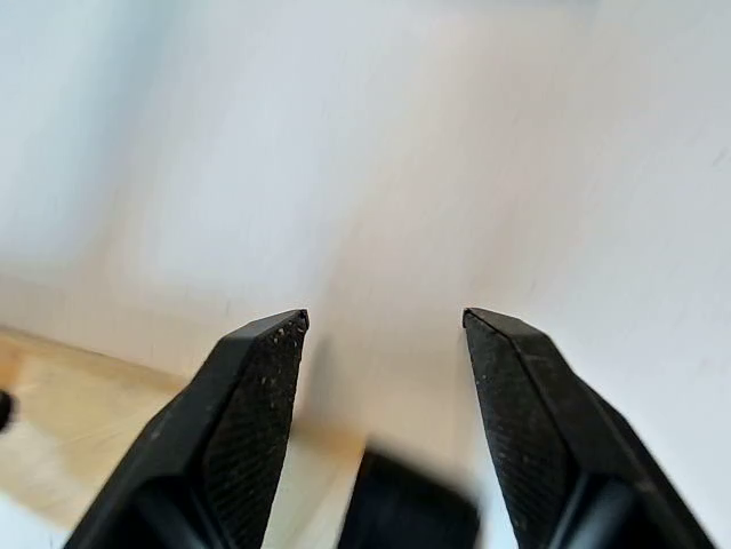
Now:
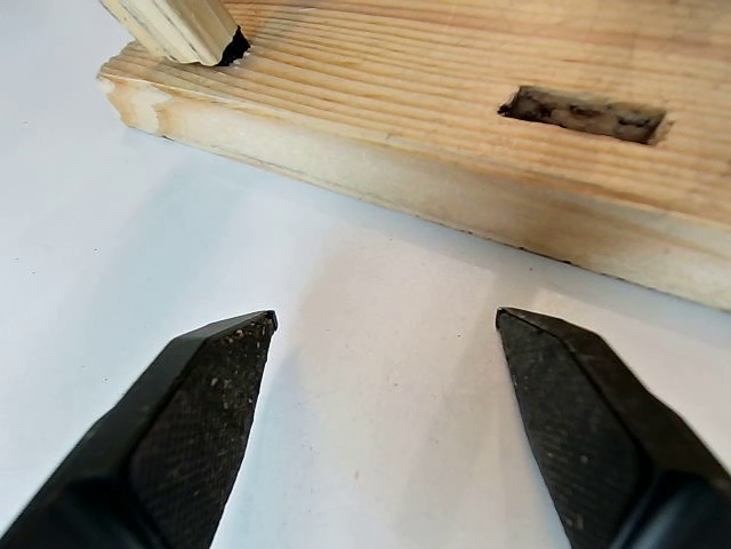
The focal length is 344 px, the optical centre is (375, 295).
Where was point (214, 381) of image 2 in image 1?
on the gripper
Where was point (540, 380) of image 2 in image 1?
on the gripper
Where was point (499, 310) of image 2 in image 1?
on the gripper
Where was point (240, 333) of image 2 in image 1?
on the gripper
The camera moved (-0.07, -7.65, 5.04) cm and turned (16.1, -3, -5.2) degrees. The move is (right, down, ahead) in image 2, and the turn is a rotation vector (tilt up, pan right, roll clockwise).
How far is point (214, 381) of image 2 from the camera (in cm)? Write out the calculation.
In image 1: it moves with the camera, so can't triangulate
Depth ≈ 6.8 cm
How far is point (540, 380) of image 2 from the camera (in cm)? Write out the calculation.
In image 1: it moves with the camera, so can't triangulate
Depth ≈ 7.4 cm
